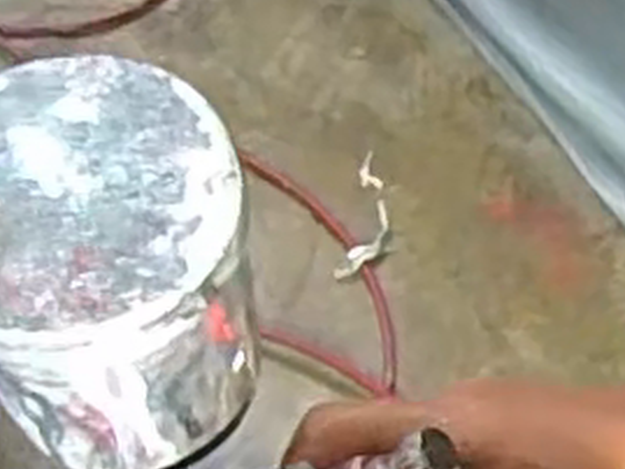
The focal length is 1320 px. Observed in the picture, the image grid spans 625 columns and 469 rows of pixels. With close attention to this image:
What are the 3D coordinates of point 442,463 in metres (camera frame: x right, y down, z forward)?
(0.033, 0.058, 0.333)

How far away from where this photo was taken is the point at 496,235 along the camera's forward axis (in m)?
1.508

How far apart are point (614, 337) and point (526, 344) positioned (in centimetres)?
9.9

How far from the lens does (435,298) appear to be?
144.2cm

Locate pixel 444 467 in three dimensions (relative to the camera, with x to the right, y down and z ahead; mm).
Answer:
(34, 59, 333)

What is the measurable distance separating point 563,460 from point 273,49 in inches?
57.64

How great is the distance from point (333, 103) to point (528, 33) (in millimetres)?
260

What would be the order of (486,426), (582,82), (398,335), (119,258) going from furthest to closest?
1. (582,82)
2. (398,335)
3. (486,426)
4. (119,258)

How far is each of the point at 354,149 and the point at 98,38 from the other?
42.8 centimetres

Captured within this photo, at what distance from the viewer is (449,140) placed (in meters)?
1.680

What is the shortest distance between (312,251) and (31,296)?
1219 millimetres

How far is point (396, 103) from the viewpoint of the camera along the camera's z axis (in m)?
1.702

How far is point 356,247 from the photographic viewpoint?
4.943ft

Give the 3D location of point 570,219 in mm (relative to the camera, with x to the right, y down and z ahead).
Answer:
(301, -18, 1535)

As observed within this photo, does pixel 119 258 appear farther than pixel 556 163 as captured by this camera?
No

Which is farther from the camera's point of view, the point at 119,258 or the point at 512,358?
the point at 512,358

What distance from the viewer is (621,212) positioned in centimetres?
154.8

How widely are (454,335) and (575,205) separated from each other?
0.254m

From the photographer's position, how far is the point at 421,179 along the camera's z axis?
1.627 metres

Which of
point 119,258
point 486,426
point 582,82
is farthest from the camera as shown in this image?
point 582,82

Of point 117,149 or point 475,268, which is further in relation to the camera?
point 475,268

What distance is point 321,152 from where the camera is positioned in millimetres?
1632

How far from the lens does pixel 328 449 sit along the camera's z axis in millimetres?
368
